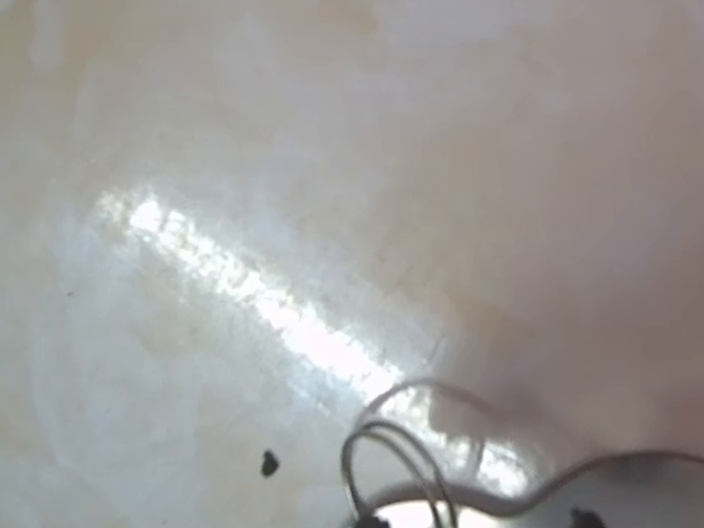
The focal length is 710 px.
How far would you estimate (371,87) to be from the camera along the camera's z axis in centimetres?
10.2

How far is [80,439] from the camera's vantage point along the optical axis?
0.142 m

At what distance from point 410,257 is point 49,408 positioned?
0.074 metres

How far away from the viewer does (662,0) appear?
3.32 inches

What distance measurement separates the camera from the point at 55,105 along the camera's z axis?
122 millimetres

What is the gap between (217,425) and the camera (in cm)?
13.1

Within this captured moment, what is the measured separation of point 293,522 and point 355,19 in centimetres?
8.1

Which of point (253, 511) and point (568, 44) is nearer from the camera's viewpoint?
point (568, 44)

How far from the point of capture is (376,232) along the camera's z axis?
10.9 cm

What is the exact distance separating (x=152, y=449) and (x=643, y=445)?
8.4cm

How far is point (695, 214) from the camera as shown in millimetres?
92

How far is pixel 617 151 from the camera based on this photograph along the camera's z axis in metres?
0.093

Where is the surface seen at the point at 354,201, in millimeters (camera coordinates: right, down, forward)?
(1, -9, 109)

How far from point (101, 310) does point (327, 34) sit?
0.200 feet

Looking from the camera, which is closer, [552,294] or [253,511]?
[552,294]

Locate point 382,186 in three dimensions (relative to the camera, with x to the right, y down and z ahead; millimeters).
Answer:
(5, -11, 107)
